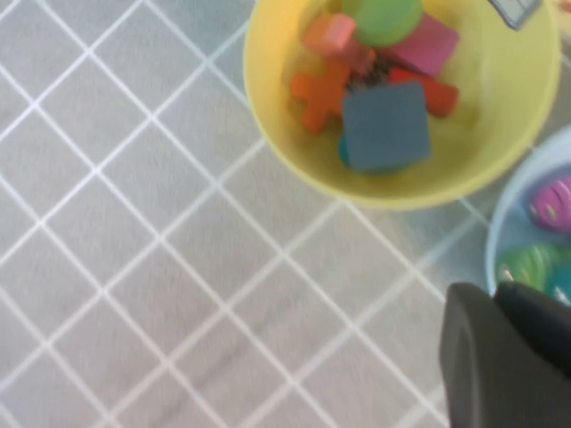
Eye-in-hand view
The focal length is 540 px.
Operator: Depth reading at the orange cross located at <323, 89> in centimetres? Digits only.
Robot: 24.5
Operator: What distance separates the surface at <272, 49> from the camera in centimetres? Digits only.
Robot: 24.7
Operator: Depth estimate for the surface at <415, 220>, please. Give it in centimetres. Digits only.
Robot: 25.1
